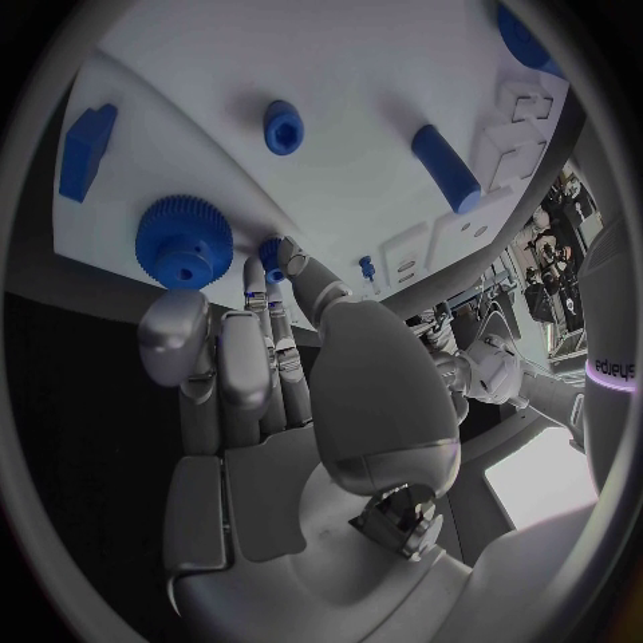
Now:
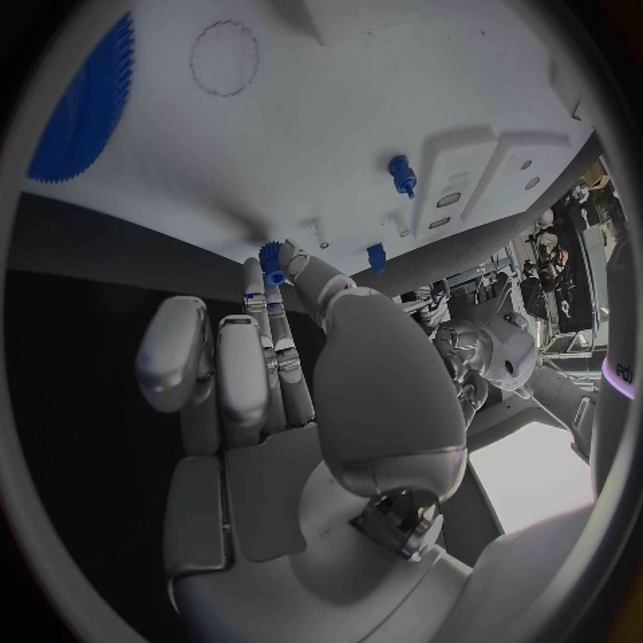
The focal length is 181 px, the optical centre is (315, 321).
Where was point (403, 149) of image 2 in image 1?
[366, 253]
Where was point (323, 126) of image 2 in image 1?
[318, 258]
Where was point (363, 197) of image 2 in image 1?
[346, 278]
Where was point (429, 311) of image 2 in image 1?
[434, 333]
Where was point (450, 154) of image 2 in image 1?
[396, 249]
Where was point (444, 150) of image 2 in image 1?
[390, 249]
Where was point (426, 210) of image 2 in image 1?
[392, 275]
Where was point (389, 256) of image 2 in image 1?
[375, 302]
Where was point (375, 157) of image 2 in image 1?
[349, 261]
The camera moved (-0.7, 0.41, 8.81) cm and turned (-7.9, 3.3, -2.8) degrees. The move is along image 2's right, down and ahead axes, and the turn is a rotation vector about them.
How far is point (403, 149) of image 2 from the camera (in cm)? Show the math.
Same point in image 1: (366, 253)
Lens distortion: too large to triangulate
Estimated depth ~ 8.0 cm
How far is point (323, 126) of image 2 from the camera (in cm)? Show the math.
Same point in image 1: (318, 258)
Lens distortion: too large to triangulate
Estimated depth ~ 6.4 cm
